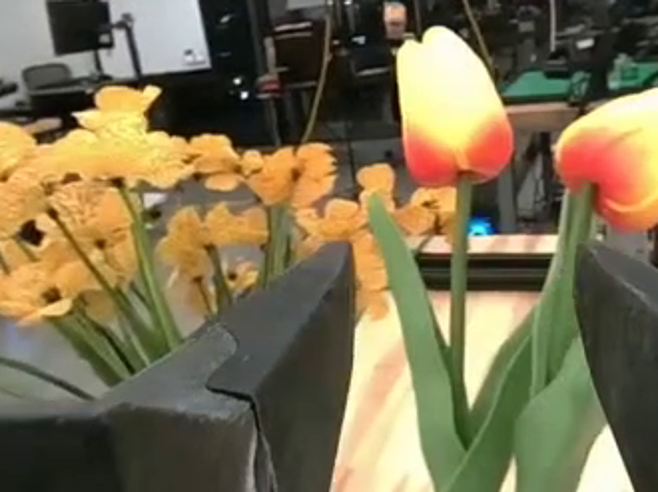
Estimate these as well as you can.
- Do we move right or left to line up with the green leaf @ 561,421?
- right
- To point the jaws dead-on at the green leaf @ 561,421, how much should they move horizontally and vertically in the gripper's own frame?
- right by 3.0cm / down by 6.5cm
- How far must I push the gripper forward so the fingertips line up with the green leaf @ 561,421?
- 3.7cm
